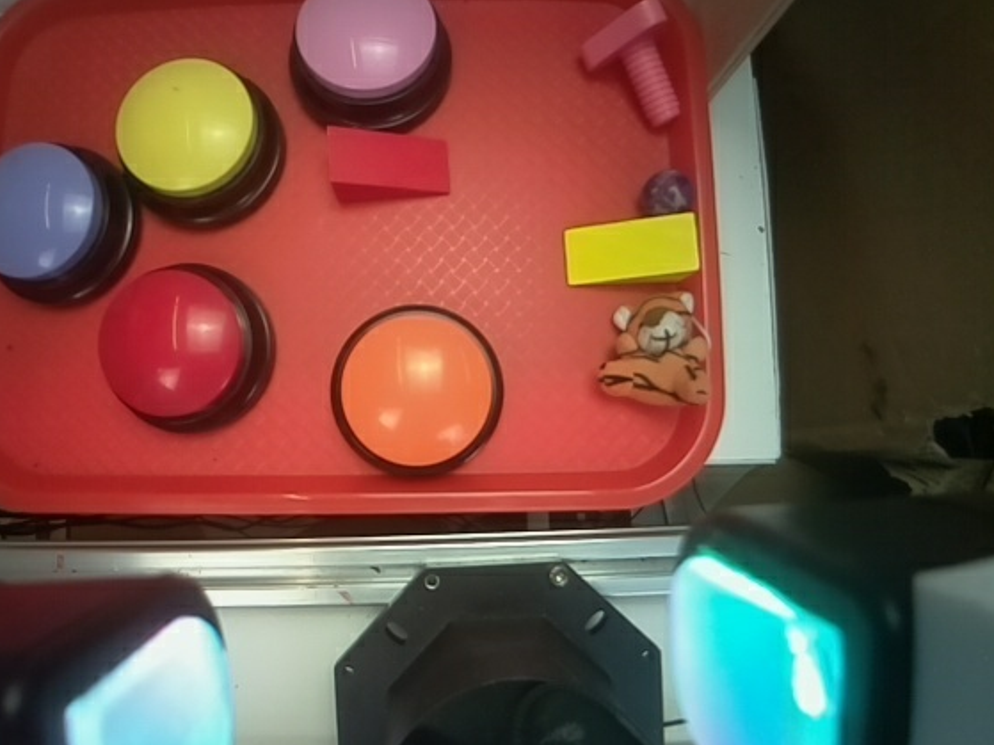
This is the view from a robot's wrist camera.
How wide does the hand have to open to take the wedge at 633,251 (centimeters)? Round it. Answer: Maybe 3cm.
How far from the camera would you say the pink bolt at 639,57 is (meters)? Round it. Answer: The depth is 0.30m.
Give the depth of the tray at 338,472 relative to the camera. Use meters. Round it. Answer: I'd say 0.30m.
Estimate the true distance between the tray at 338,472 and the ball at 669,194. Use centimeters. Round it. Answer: Somewhere around 22cm.
